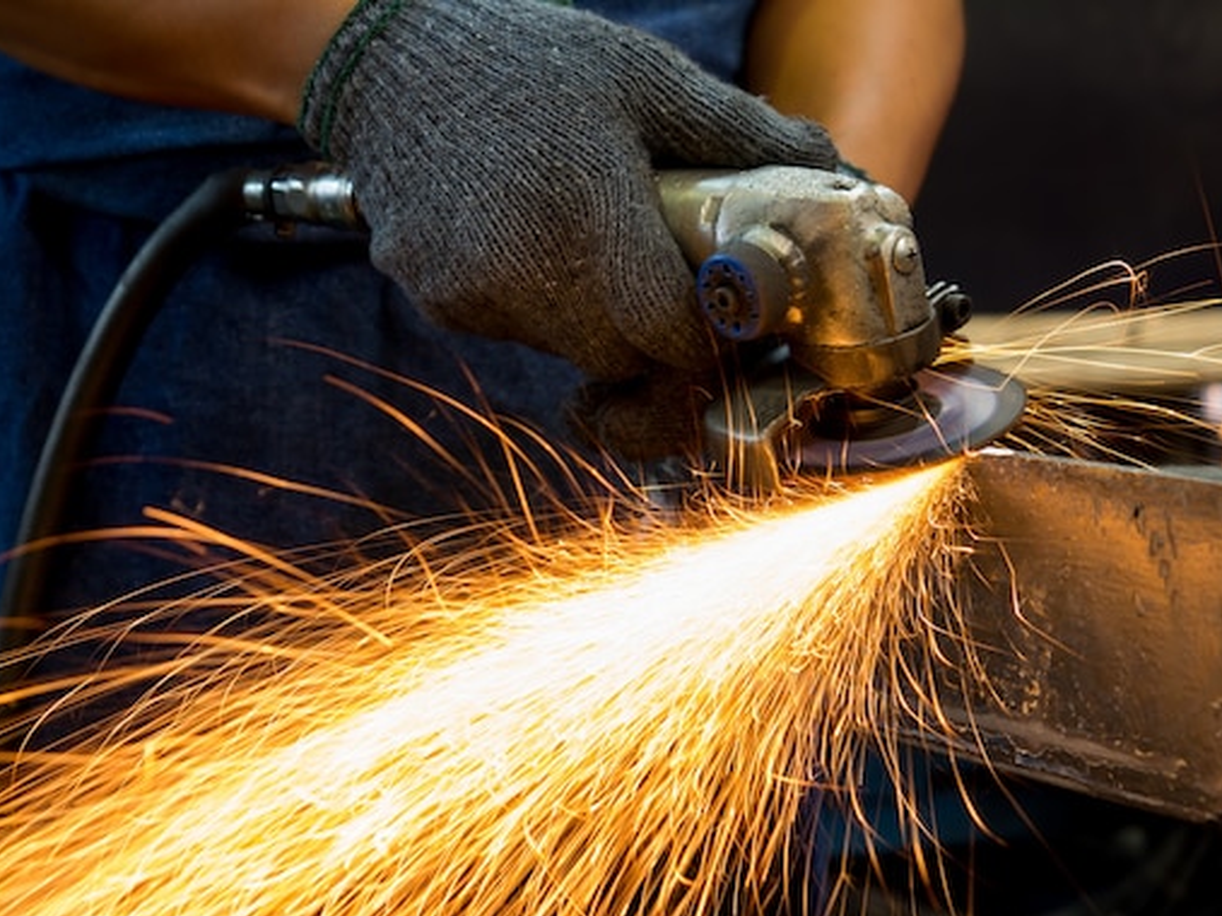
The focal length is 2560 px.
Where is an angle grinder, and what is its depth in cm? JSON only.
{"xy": [825, 326], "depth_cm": 81.6}
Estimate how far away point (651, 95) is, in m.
0.867
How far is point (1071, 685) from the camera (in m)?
0.785
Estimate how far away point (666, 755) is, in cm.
94.7
